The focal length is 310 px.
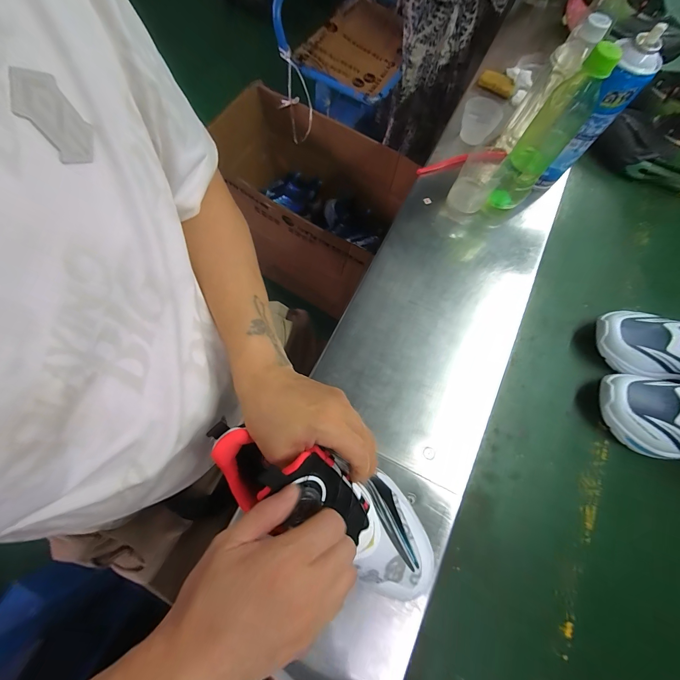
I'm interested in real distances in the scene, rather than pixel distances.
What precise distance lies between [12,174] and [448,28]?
1052 millimetres

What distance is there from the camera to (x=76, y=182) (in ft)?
0.57

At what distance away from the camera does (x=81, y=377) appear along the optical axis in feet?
0.70

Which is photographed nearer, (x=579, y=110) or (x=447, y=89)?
(x=579, y=110)

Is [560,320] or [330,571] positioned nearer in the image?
[330,571]

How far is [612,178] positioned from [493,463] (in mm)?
600

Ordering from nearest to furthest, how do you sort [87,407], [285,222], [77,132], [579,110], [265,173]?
[77,132]
[87,407]
[579,110]
[285,222]
[265,173]

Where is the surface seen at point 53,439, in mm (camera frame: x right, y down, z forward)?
(-190, 67, 208)

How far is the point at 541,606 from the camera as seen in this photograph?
0.38 metres

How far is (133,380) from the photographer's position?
254 mm

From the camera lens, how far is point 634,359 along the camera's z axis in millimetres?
440

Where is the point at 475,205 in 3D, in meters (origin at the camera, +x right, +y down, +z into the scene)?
(0.222, -0.221, 0.513)

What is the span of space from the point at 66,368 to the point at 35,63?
0.16 m

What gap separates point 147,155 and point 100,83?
0.04 metres

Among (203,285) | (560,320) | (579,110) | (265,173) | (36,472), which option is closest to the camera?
(36,472)

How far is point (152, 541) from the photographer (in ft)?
1.20

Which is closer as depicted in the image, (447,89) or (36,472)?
(36,472)

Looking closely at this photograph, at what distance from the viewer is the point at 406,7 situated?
2.552 feet

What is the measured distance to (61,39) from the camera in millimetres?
160

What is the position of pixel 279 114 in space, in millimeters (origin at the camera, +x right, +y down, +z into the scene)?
(-188, -695, 963)

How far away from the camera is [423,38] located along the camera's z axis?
0.82 m

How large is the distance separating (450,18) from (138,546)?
1.22 m

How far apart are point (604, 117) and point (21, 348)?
667 millimetres
